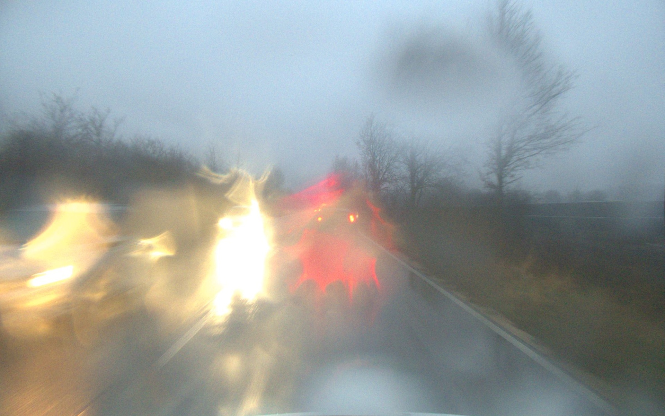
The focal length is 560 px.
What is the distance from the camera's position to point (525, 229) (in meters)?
18.7

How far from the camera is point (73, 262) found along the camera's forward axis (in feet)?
24.1

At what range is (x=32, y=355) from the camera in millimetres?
5692

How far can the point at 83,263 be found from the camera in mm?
7451

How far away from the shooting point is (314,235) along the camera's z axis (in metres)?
19.1

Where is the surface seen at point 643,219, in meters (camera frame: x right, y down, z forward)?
(5.97, 0.27, 10.94)

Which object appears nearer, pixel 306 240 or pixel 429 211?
pixel 306 240

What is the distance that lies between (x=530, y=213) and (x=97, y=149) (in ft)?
61.5

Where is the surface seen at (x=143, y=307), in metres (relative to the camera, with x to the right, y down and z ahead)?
(-2.91, 1.47, 8.37)

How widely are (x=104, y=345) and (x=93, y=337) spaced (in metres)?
1.38

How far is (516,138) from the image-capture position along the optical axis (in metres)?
19.1

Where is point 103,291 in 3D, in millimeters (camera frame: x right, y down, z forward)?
(-3155, 1111, 7521)

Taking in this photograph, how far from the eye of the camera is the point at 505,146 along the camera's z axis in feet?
61.4

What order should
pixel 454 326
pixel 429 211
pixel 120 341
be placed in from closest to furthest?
pixel 120 341 → pixel 454 326 → pixel 429 211

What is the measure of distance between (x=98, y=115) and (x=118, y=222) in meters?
25.6

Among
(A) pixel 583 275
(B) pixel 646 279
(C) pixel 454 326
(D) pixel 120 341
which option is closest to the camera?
(D) pixel 120 341

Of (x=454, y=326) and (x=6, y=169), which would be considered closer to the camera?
(x=454, y=326)

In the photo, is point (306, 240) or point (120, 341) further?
point (306, 240)

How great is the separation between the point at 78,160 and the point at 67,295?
17.1 m

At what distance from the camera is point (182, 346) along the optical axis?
624cm

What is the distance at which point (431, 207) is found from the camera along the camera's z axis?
3275cm

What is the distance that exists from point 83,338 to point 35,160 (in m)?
16.0

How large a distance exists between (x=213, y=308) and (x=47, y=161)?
1544 cm
